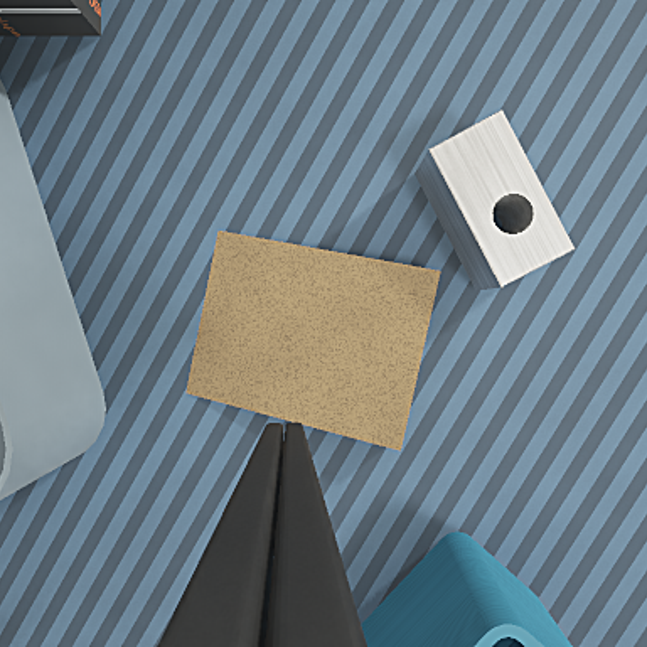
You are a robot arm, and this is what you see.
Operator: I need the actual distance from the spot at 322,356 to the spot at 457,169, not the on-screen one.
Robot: 0.101 m
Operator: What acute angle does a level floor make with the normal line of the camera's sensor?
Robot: 88 deg
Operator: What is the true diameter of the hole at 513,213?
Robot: 0.017 m
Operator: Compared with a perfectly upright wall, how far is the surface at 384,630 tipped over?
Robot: 0 deg
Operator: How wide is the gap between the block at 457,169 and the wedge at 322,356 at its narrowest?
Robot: 0.015 m
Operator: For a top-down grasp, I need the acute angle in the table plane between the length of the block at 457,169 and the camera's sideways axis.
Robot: 62 deg
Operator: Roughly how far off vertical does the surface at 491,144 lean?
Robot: 90 deg
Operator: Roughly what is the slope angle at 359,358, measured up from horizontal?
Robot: 9 deg
